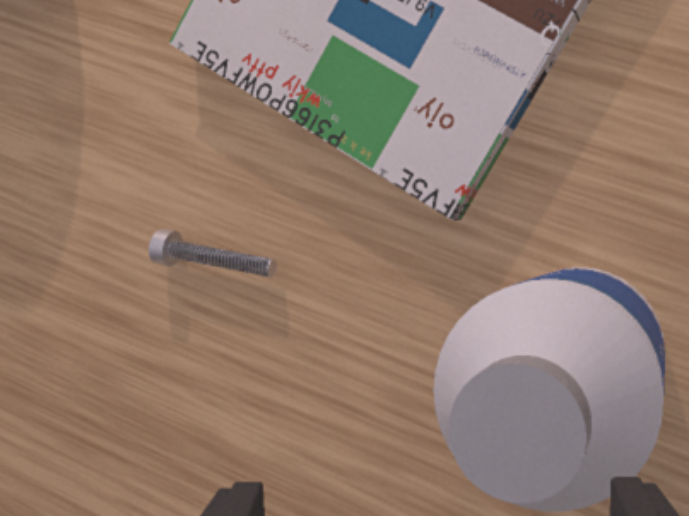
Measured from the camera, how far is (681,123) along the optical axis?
29.5 centimetres

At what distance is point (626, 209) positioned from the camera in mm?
303

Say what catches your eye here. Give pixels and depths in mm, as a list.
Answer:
- bottle [553,387]: 178 mm
- bolt [178,248]: 360 mm

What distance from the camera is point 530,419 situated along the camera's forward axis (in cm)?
18.0

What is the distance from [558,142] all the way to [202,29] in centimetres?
15.1

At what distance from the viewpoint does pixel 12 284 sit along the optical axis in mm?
405

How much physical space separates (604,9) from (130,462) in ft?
0.90

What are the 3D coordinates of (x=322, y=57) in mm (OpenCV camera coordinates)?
(-9, -78, 328)

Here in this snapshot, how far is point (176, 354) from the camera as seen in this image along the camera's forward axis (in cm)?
37.4

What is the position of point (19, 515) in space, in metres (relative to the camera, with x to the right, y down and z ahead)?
(-0.147, 0.117, 0.406)

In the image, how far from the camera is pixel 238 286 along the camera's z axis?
0.36m

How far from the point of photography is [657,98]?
11.71 inches

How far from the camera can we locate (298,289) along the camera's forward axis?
13.87 inches
